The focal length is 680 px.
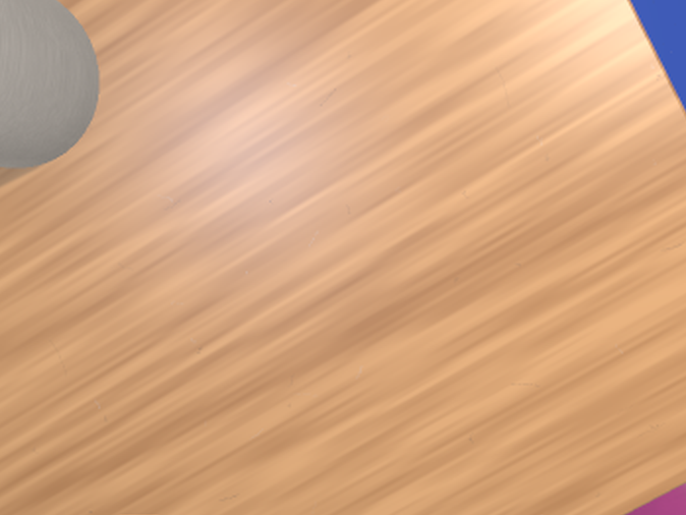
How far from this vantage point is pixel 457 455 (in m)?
0.289

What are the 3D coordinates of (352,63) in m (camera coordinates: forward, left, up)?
(0.270, -0.004, 0.075)

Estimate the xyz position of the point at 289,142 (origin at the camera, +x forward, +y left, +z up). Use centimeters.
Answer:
(27.3, 2.1, 4.6)

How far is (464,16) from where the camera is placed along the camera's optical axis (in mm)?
270

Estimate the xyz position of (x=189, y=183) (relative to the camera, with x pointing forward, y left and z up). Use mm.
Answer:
(273, 62, 30)

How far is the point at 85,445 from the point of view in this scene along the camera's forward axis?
0.283 m

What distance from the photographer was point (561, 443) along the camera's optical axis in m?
0.290

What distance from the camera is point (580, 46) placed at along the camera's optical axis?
0.896ft

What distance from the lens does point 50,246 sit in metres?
0.273

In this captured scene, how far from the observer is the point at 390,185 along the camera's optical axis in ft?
0.905

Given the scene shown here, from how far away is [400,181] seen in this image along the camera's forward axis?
0.276 meters

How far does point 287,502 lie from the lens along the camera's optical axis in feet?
0.948
